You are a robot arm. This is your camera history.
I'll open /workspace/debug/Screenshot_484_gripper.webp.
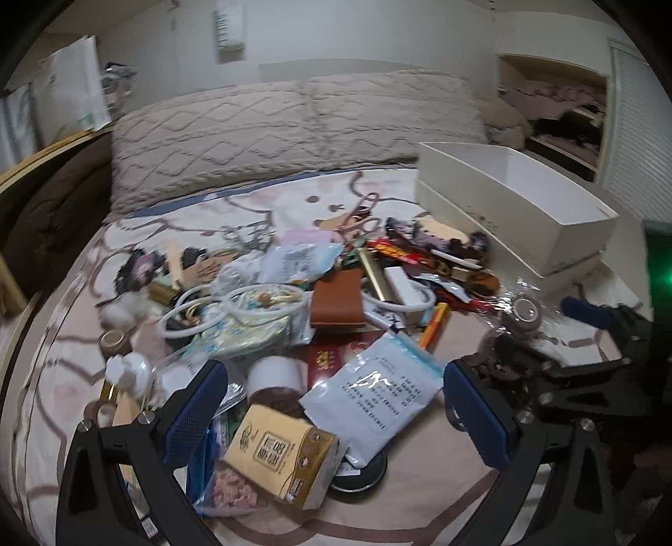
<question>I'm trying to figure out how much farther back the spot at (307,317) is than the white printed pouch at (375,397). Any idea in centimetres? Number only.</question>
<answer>6.3</answer>
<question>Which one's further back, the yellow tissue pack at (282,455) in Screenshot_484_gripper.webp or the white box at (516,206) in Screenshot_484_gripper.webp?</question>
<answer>white box</answer>
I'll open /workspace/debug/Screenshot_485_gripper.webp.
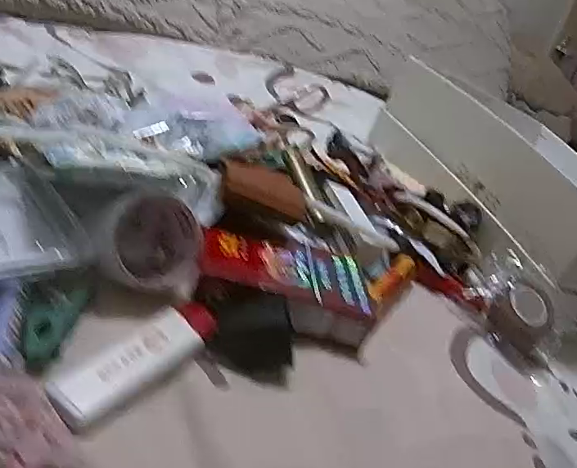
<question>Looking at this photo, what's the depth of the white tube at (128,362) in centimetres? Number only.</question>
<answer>17.2</answer>
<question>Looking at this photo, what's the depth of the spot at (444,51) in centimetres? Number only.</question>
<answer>96.9</answer>
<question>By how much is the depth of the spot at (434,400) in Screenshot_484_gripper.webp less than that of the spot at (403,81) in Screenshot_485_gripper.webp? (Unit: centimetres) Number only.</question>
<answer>34.8</answer>
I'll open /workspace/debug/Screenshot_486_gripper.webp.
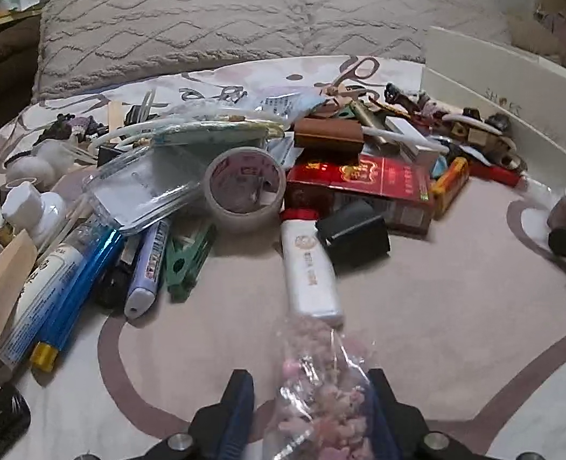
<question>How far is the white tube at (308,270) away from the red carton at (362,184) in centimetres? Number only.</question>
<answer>6.7</answer>
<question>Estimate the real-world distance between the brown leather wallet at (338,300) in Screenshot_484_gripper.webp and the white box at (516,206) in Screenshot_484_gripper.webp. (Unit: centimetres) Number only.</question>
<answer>23.7</answer>
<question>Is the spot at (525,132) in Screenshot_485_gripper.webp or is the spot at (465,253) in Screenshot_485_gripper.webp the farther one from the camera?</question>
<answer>spot at (525,132) in Screenshot_485_gripper.webp</answer>
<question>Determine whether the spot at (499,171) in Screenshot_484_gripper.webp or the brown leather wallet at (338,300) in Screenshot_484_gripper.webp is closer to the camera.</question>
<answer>brown leather wallet at (338,300) in Screenshot_484_gripper.webp</answer>
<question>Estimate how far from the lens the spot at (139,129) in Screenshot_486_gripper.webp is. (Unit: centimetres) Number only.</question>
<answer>19.6</answer>
